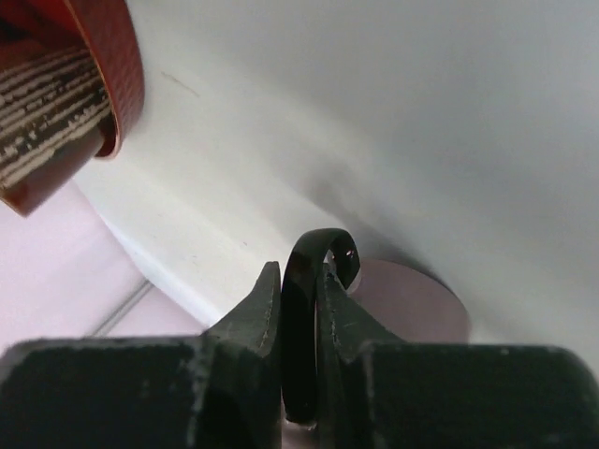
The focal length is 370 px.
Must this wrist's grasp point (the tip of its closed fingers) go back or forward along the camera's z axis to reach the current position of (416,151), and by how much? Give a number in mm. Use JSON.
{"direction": "back", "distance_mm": 25}

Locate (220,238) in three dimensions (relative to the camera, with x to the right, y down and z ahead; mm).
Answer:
(-69, 16, 328)

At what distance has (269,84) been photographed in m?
0.15

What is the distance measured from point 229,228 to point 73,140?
131 millimetres

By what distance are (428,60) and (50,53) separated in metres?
0.19

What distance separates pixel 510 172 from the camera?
108 mm

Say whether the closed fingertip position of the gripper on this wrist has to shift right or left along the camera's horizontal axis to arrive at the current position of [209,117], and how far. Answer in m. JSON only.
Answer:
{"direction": "left", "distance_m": 0.045}

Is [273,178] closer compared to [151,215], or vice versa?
[273,178]

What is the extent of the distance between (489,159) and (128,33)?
158 mm

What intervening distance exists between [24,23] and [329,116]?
20.2cm

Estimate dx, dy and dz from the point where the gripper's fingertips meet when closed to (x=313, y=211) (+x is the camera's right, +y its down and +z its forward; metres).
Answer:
(0.009, -0.022, 0.046)

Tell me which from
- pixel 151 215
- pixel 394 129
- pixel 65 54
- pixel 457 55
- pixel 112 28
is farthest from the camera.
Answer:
pixel 151 215

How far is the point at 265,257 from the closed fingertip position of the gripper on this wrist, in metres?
0.14

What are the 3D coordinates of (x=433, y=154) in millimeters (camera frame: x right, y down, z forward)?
(45, -22, 121)

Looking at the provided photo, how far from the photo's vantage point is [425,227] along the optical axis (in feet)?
0.49

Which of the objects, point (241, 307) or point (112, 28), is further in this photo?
point (112, 28)

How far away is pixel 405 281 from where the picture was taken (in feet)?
0.55

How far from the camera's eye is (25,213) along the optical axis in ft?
0.60

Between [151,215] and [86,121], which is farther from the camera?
[151,215]

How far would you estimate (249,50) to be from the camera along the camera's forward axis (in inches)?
5.47

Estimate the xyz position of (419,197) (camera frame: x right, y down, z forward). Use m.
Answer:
(0.047, -0.009, 0.140)

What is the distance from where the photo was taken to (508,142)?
0.10m

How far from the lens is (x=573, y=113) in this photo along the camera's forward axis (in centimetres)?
8.7

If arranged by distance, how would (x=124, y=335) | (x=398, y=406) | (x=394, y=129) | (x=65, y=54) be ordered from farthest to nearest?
1. (x=124, y=335)
2. (x=65, y=54)
3. (x=394, y=129)
4. (x=398, y=406)

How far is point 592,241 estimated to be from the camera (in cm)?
10.8

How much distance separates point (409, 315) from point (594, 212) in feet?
0.27

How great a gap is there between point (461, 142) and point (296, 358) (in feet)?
0.27
